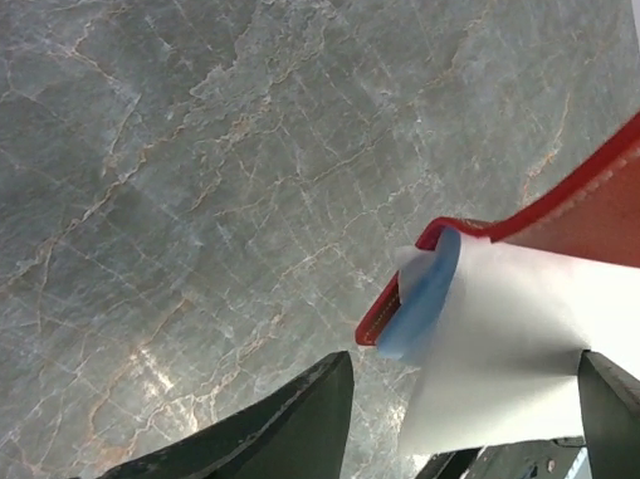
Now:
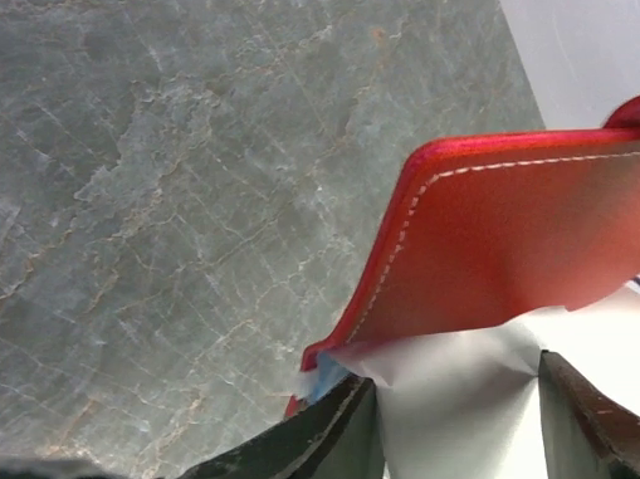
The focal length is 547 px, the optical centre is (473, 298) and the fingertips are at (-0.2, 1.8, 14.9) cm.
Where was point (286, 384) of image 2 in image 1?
[360, 313]
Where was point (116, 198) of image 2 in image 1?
[227, 99]
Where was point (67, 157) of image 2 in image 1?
[187, 51]
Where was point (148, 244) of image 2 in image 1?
[252, 151]
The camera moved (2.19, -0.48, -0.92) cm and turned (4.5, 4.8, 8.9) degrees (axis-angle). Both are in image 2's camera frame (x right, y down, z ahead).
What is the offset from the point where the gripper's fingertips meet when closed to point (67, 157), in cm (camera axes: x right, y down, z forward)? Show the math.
In image 1: (187, 51)
Lens distortion: small
Without the rotation = (187, 51) rotated by (-4.5, -4.8, -8.9) degrees = (103, 141)
Parallax in x = 103 - 67 = 36 px
Pixels from centre = 103 - 473 = -370 px
Depth = (focal length × move right - pixels from centre × move ahead) / parallax = (547 × 2.19 - (-370) × (-0.92)) / 36 = (1197.93 - 340.4) / 36 = 857.53 / 36 = 23.8 cm
Right of the camera ≈ -17.9 cm
Down from the camera ≈ -6.2 cm
Offset = (right, down, depth) - fingertips = (-17.9, -6.2, 23.8) - (-0.2, 1.8, 14.9) = (-17.7, -8.0, 8.9) cm
Between the fingers? no
